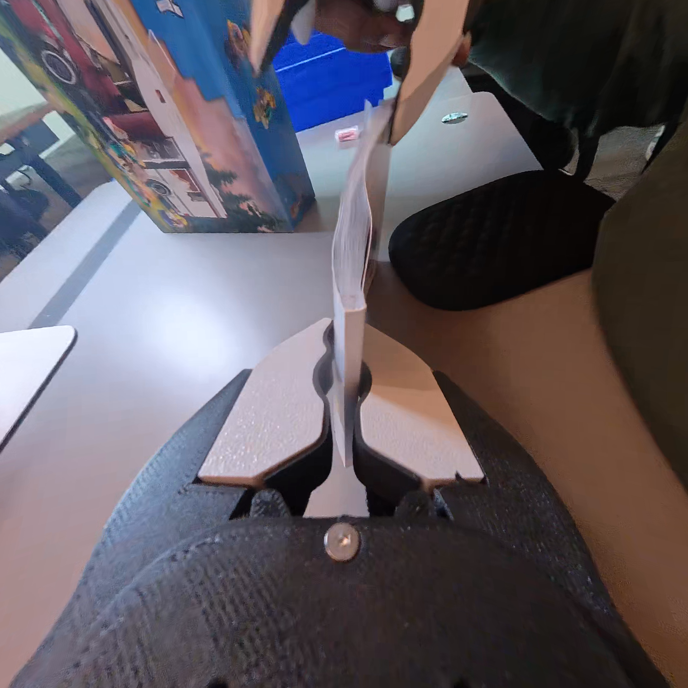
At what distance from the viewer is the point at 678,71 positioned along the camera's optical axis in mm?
232

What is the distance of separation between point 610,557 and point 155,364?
341mm

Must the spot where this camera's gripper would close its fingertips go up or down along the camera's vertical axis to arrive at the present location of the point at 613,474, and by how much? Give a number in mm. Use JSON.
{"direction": "down", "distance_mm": 78}

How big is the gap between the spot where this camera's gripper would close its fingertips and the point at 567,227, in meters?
0.215

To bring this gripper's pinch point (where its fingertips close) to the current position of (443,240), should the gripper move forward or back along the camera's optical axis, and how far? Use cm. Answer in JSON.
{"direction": "forward", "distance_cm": 10.9}

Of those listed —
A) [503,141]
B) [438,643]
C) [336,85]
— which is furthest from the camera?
[336,85]

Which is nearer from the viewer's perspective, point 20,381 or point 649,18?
point 649,18

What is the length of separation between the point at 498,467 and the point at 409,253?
0.219m

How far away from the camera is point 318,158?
0.446m

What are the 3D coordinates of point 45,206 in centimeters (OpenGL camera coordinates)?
(-174.7, 80.4, -168.9)

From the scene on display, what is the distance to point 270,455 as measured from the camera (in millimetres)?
68

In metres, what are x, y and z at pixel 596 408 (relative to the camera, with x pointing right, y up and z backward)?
(0.150, -0.038, -0.172)

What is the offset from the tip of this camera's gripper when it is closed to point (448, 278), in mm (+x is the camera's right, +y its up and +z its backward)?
(84, 43, -86)

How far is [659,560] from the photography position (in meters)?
0.132

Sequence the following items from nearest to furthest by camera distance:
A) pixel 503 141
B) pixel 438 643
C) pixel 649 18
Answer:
pixel 438 643 < pixel 649 18 < pixel 503 141

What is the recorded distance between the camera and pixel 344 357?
81mm

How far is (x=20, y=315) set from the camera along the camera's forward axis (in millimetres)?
375

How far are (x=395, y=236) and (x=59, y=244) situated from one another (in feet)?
1.820

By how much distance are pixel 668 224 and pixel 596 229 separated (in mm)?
53

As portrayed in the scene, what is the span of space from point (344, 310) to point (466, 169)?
36.2 centimetres

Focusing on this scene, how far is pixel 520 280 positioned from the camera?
219mm

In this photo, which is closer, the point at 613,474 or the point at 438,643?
the point at 438,643

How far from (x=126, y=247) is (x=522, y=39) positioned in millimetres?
507

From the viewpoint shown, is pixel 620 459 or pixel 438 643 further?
pixel 620 459

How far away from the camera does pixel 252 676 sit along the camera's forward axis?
0.121ft

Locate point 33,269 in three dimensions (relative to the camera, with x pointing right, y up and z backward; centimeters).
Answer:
(-47.5, 11.4, -44.2)

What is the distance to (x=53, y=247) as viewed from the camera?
1.550 ft
